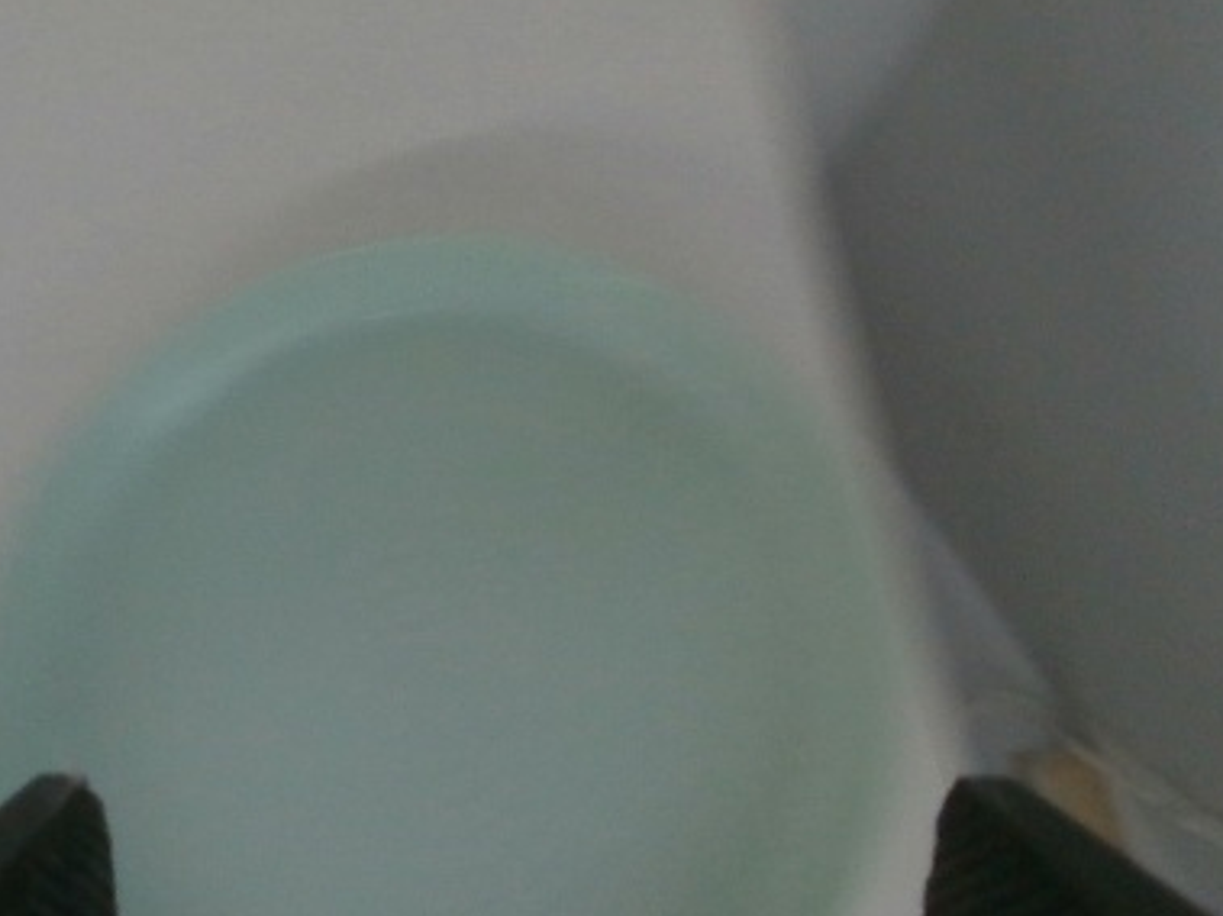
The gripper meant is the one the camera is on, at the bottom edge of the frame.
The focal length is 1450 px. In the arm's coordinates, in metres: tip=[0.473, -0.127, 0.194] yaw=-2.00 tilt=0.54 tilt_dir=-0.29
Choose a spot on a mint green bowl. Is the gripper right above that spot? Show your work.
Mint green bowl: at (443, 640)
Spot straight below the gripper: (538, 814)
Gap right in the image ≈ -0.020 m
Gap up in the image ≈ 0.036 m
Image right, in the arm's axes = (cos(yaw), sin(yaw)) = (cos(-2.00), sin(-2.00)) = (-0.416, -0.909)
Image up, in the arm's axes = (-sin(yaw), cos(yaw)) = (0.909, -0.416)
Move = gap right × image right + gap up × image up = -0.020 × (-0.416, -0.909) + 0.036 × (0.909, -0.416) = (0.041, 0.003) m
Target = tip + move = (0.473, -0.127) + (0.041, 0.003) = (0.514, -0.124) m
Length of the move = √(0.041² + 0.003²) = 0.041 m
Lined up (within 0.02 m)? 0.041 ≥ 0.02, so no
